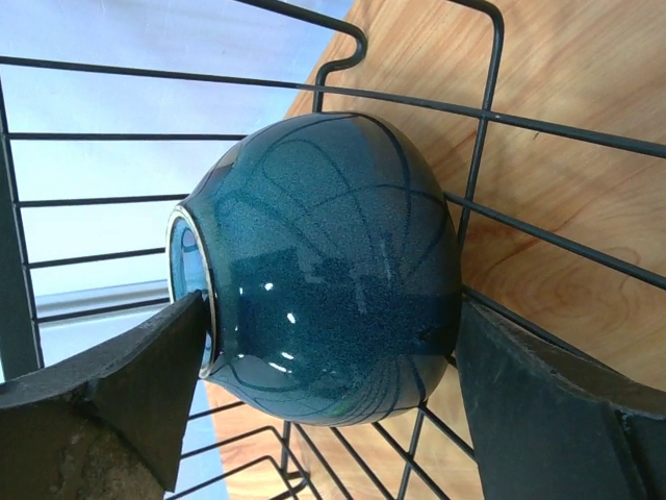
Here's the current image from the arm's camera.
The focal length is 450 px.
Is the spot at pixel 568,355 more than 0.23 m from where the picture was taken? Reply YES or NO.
NO
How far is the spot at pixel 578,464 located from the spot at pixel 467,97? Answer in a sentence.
The segment joining the spot at pixel 578,464 and the spot at pixel 467,97 has a length of 0.123 m.
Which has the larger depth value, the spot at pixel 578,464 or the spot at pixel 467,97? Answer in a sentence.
Between the spot at pixel 467,97 and the spot at pixel 578,464, the one that lies farther from the camera is the spot at pixel 467,97.
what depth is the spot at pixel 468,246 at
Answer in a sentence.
Looking through the camera, the spot at pixel 468,246 is about 0.165 m away.
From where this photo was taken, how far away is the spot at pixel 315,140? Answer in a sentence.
The depth of the spot at pixel 315,140 is 0.134 m.
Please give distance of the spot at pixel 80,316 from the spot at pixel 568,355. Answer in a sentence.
Measured in 3D, the distance from the spot at pixel 80,316 to the spot at pixel 568,355 is 0.547 m.
